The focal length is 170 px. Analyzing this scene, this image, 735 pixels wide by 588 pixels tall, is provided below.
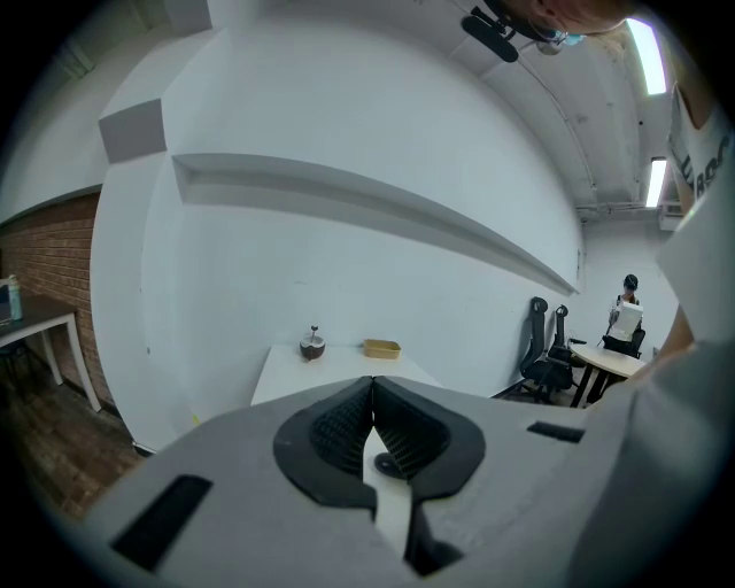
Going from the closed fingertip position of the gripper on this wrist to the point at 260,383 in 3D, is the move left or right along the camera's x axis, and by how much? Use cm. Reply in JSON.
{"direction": "left", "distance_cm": 33.9}

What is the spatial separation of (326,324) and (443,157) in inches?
40.27

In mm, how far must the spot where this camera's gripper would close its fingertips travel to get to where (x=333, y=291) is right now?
695

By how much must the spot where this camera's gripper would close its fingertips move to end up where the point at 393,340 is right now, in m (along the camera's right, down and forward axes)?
(0.121, 0.212, 0.811)

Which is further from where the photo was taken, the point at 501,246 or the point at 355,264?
the point at 501,246

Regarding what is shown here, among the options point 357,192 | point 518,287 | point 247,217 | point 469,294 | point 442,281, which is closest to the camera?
point 247,217

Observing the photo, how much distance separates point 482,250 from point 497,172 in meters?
0.562

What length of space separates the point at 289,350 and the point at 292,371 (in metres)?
0.161

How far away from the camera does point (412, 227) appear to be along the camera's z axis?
0.876 m

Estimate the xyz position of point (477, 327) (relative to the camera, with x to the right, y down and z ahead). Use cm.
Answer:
(80.0, 26.9, 116.1)

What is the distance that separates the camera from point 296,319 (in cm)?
74.2

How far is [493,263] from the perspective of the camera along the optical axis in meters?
1.143

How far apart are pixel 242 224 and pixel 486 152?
1469mm

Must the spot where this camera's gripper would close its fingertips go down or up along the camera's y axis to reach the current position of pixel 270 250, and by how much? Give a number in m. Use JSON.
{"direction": "up", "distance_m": 0.227}

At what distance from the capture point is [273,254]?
0.675 metres

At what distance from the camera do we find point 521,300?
1.381 metres

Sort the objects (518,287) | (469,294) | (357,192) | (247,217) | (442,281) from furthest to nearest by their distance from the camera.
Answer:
(518,287) → (469,294) → (442,281) → (357,192) → (247,217)

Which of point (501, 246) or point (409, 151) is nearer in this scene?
point (409, 151)

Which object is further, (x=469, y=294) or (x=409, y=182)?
(x=469, y=294)

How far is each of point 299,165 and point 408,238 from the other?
1.984 feet

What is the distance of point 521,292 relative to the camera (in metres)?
1.362

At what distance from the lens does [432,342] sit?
1022mm

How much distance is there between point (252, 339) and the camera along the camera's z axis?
0.683 meters

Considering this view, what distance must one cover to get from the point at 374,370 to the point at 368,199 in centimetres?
77.0

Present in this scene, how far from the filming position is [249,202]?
60.8cm

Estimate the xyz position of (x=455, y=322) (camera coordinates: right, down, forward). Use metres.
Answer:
(0.564, 0.200, 1.068)

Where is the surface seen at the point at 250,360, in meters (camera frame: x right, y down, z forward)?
(-0.554, 0.320, 0.690)
